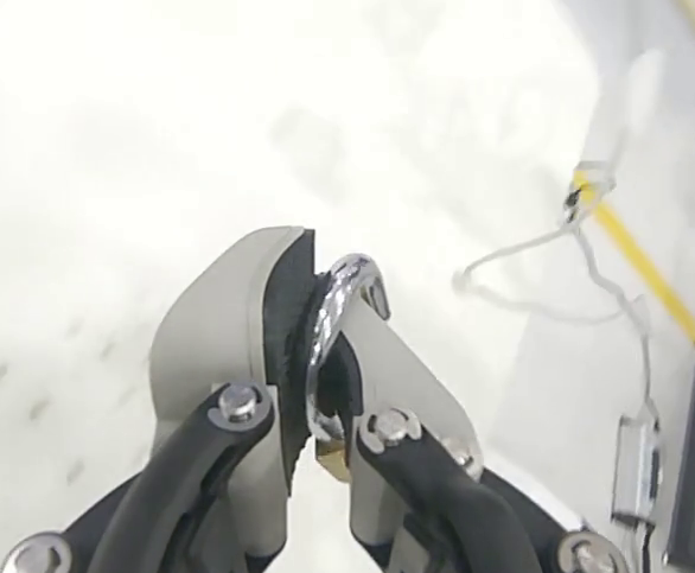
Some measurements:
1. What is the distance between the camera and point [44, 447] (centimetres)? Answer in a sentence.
Point [44, 447] has a depth from the camera of 18.6 centimeters.
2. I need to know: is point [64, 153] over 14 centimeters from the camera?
Yep.
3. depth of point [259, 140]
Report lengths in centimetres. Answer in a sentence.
The photo places point [259, 140] at a depth of 26.2 centimeters.
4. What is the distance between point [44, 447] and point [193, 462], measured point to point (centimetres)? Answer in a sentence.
From point [44, 447] to point [193, 462] it is 13.6 centimeters.
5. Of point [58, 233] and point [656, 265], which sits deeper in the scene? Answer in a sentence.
Of the two, point [58, 233] and point [656, 265], the farther is point [656, 265].
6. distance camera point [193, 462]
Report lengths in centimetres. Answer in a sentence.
Point [193, 462] lies at roughly 8.0 centimeters from the camera.
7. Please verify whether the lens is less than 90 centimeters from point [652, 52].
Nope.
